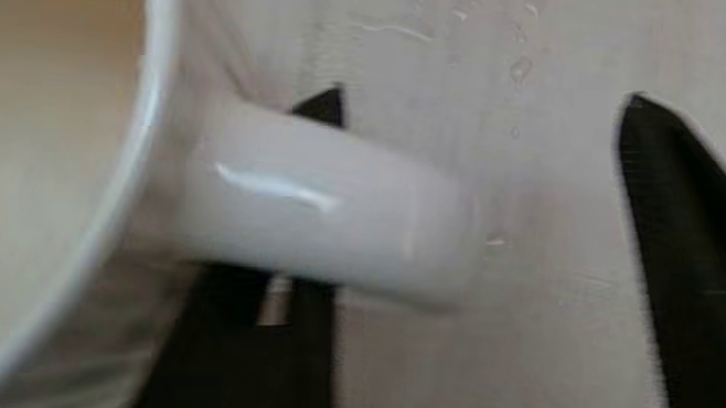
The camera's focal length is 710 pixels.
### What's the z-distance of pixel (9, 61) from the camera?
About 0.140 m

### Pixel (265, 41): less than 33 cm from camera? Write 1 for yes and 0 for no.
1

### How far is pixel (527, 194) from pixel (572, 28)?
About 0.041 m

